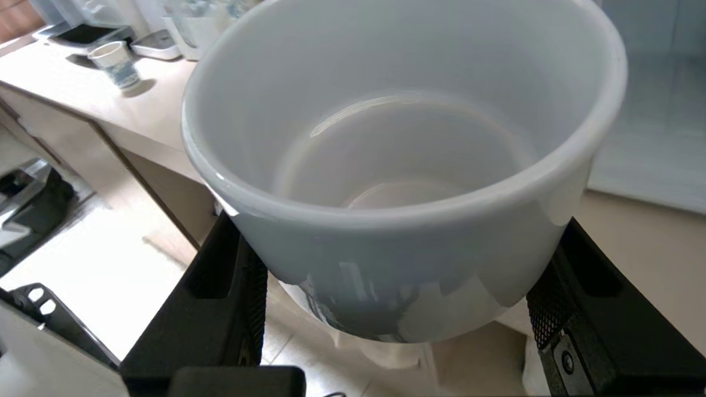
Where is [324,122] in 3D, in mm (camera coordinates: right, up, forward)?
(-9, 24, 125)

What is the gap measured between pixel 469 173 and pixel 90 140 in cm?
110.9

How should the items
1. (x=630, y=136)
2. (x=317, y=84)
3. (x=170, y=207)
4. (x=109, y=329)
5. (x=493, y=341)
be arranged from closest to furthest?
1. (x=317, y=84)
2. (x=630, y=136)
3. (x=493, y=341)
4. (x=170, y=207)
5. (x=109, y=329)

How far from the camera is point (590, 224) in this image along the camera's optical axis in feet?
1.26

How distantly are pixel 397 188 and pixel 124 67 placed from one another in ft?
3.07

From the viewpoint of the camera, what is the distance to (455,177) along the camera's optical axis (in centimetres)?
12.5

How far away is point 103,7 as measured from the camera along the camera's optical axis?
1.06m

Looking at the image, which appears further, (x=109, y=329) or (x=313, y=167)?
(x=109, y=329)

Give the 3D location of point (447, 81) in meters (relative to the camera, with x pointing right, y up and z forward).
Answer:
(0.029, 0.036, 0.120)

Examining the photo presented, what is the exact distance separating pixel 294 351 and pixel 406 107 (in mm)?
1363

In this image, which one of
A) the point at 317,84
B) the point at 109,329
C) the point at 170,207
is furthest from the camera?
the point at 109,329

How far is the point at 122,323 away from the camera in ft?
5.32

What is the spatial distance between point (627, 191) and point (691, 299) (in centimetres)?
10.8

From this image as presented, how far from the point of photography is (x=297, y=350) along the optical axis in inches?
52.99

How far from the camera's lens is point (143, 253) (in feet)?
6.12

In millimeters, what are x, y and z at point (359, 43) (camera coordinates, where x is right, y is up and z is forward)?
(2, 46, 117)

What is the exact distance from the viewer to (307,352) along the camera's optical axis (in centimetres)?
132.8

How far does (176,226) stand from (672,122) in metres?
1.11

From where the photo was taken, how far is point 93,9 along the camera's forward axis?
1.11 m

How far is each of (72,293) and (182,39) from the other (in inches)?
60.74

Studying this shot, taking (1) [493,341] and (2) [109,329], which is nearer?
(1) [493,341]

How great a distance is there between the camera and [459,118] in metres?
0.12

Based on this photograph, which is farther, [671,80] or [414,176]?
[671,80]
